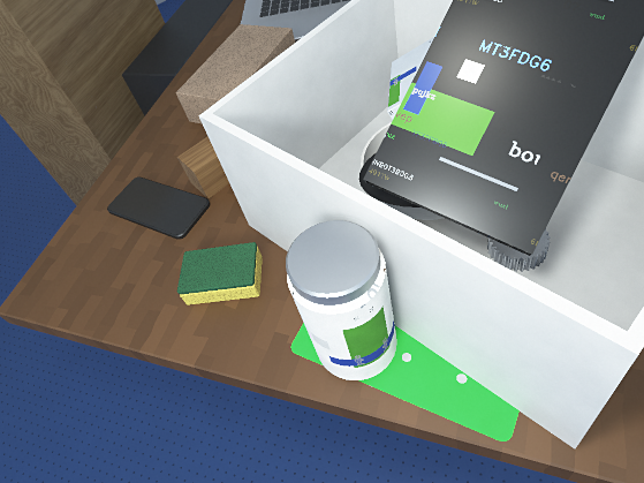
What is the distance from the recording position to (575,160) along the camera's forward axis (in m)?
0.394

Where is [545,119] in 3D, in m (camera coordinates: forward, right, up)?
(0.403, 0.175, 0.096)

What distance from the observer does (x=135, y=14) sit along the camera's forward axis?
1.401 meters

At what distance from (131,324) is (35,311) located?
139 millimetres

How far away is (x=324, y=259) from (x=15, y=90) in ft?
4.154

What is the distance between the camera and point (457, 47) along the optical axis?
42.8cm

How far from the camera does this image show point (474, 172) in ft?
1.354

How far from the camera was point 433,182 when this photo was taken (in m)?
0.420

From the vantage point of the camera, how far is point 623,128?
1.706ft

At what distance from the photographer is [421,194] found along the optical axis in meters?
0.422

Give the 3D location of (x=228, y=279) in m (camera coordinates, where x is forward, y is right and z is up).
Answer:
(0.536, -0.101, -0.041)

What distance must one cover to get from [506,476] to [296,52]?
1.022 m

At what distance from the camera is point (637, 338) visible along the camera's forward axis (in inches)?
11.10

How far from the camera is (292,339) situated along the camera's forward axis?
1.677 feet

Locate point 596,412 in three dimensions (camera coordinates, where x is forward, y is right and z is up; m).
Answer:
(0.347, 0.182, -0.113)
